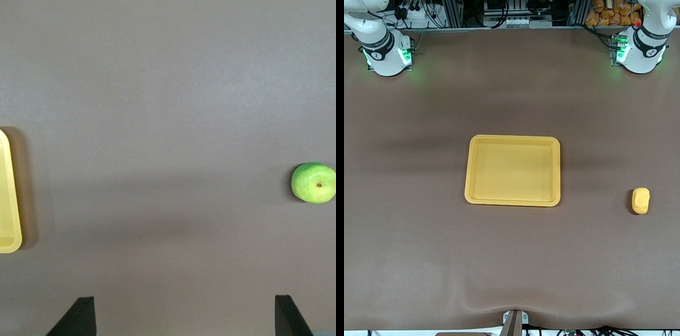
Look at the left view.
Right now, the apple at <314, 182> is 44.4 centimetres from the gripper tips.
